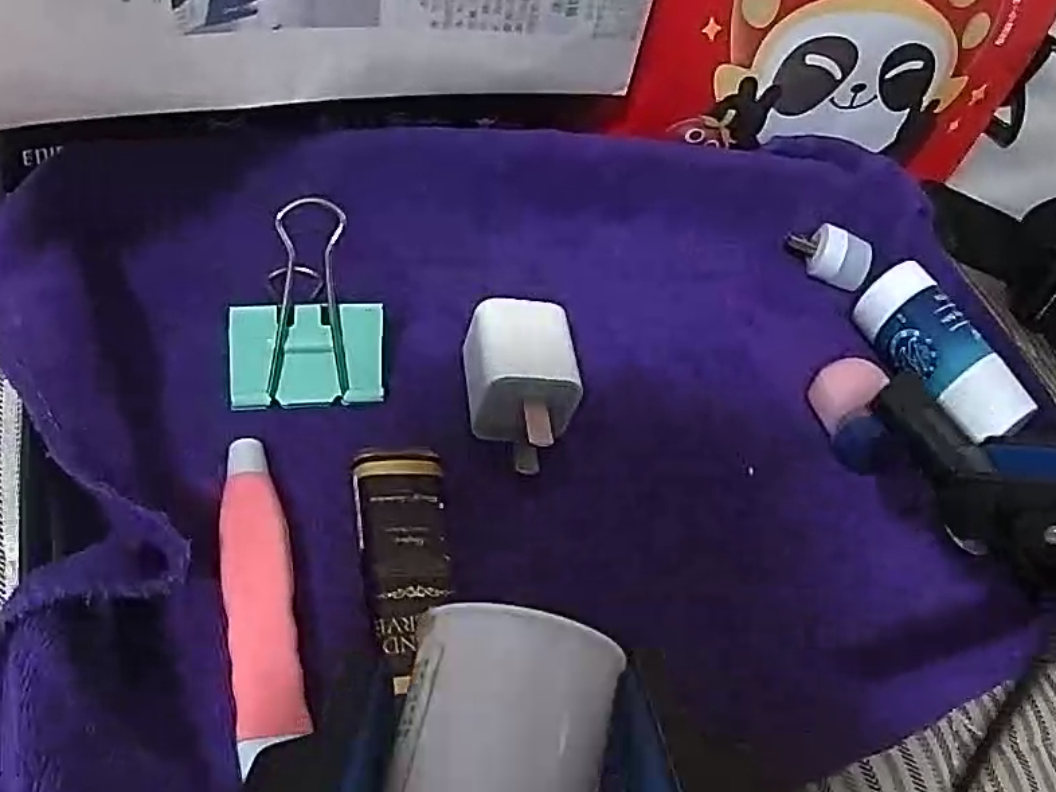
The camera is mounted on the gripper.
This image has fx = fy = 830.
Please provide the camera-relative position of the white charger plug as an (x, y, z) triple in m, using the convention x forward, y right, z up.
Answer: (0.212, 0.005, 0.028)
